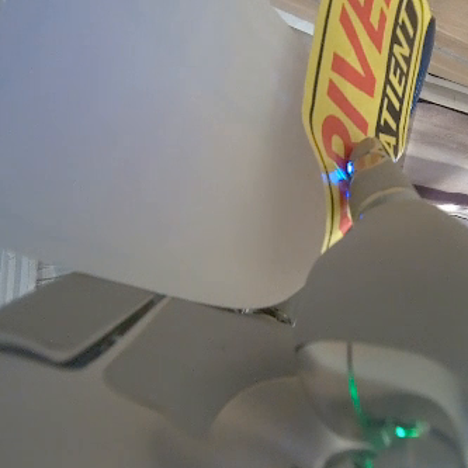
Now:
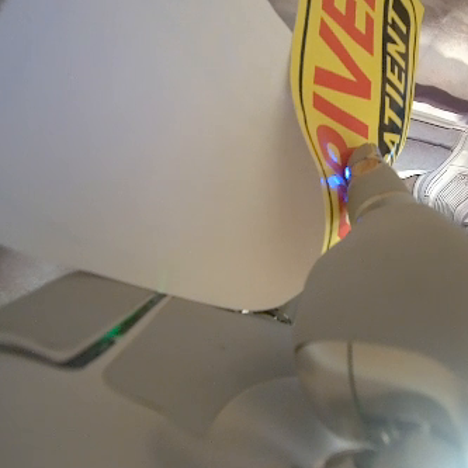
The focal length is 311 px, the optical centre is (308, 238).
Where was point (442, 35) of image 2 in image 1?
out of view
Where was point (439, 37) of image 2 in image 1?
out of view
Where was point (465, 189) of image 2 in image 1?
out of view
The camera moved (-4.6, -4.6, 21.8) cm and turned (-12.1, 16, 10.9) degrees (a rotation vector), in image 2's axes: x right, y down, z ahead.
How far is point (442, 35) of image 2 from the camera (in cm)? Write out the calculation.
In image 1: out of view, so can't triangulate
Estimated depth ≈ 57.0 cm
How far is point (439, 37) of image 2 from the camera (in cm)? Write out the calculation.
In image 1: out of view, so can't triangulate
Estimated depth ≈ 56.9 cm
